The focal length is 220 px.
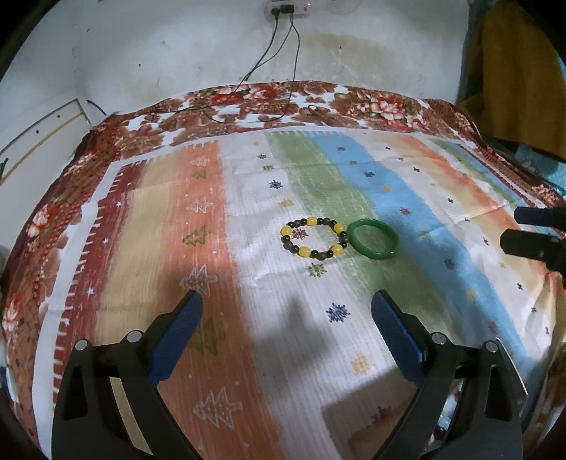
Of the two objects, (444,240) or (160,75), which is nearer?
(444,240)

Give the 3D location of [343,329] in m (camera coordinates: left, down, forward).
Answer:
(-0.055, 0.092, 0.190)

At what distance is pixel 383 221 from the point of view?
1.001 ft

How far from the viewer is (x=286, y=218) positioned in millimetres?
298

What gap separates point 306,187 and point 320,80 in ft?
2.52

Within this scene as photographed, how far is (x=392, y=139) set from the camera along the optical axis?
1.864 ft

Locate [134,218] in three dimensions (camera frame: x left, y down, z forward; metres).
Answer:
(0.246, -0.024, 0.289)

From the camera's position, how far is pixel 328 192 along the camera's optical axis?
348 mm

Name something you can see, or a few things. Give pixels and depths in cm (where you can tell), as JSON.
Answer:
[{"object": "yellow-and-dark beaded bracelet", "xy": [312, 238]}, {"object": "striped cloth", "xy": [248, 283], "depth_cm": 22.5}, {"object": "green bangle", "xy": [372, 238]}, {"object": "ochre cloth", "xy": [513, 71]}, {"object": "floral bedspread", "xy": [248, 99], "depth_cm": 70.9}]

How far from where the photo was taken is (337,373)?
0.16 metres

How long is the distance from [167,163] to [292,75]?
702mm

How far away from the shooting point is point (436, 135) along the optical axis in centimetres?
70.8

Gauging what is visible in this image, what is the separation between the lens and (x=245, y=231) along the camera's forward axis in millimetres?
277

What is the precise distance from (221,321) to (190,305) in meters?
0.11

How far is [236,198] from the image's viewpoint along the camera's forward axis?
326mm

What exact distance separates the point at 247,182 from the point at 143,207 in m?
0.19

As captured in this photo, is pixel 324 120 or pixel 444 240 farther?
pixel 324 120

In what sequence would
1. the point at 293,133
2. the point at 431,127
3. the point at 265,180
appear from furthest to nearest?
the point at 431,127
the point at 293,133
the point at 265,180
